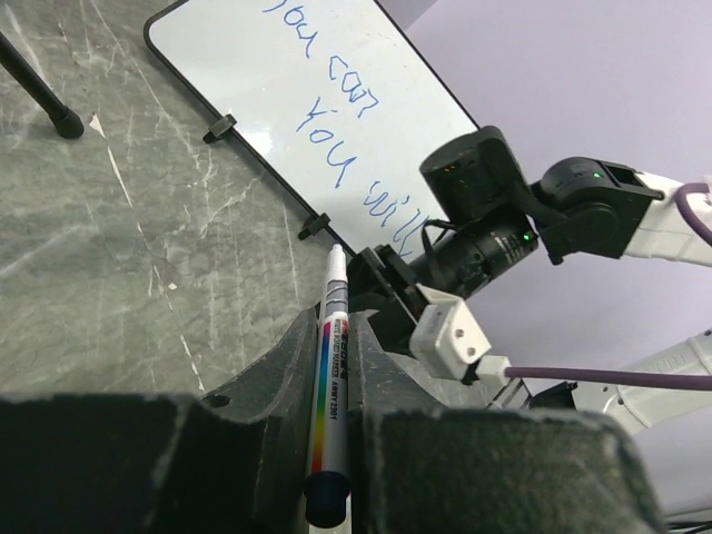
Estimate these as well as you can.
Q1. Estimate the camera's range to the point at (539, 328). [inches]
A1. 31.4in

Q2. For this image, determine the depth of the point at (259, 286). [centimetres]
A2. 42.5cm

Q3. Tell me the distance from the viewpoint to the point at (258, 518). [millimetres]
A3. 66mm

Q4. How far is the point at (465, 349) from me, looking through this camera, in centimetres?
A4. 29.9cm

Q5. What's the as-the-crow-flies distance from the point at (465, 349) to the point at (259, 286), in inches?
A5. 8.4in

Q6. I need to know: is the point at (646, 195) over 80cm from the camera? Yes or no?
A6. No

